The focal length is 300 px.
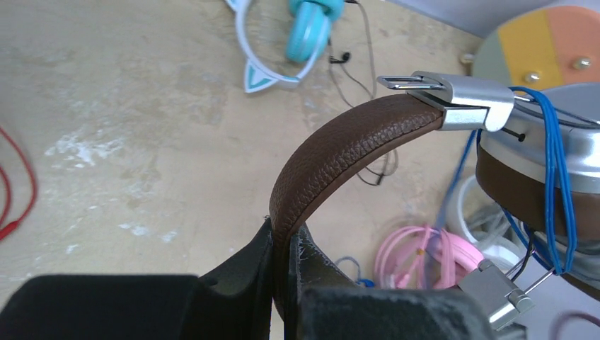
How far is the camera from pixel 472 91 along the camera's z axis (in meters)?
0.101

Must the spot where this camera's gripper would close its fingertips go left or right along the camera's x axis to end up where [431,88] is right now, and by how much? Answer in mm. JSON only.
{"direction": "right", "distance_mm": 52}

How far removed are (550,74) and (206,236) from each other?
2.208 ft

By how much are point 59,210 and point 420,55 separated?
2.226ft

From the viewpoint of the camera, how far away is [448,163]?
66.7cm

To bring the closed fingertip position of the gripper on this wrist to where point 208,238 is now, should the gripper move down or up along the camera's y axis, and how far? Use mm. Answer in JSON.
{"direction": "down", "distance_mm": 67}

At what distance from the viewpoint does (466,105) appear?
4.08 inches

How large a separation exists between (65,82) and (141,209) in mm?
177

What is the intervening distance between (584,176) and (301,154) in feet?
0.349

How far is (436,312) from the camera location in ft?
0.104

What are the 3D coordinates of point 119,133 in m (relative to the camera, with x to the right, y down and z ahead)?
(-0.237, -0.050, 0.387)

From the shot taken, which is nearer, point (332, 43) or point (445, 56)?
point (332, 43)

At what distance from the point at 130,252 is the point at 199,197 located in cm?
10.8

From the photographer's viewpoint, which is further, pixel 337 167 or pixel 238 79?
pixel 238 79

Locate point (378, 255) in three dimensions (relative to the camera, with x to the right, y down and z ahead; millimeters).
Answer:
(135, 151, 559)

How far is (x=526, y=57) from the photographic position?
0.583 m

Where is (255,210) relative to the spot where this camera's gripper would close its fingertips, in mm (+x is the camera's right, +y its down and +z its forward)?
(-66, 31, 314)

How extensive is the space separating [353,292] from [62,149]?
44.0cm

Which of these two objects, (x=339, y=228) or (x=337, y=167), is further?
(x=339, y=228)

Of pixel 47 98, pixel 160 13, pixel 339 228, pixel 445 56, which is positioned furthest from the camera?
pixel 445 56

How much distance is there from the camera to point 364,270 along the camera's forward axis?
548 millimetres

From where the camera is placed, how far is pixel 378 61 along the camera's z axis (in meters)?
0.591

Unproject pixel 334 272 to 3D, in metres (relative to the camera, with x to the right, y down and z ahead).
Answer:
(0.008, 0.027, 0.081)

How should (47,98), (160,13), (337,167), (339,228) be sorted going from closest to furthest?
(337,167) → (47,98) → (160,13) → (339,228)

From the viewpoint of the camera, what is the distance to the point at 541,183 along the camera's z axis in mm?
122

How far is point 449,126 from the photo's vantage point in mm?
104

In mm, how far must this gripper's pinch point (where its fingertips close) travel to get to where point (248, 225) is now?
322
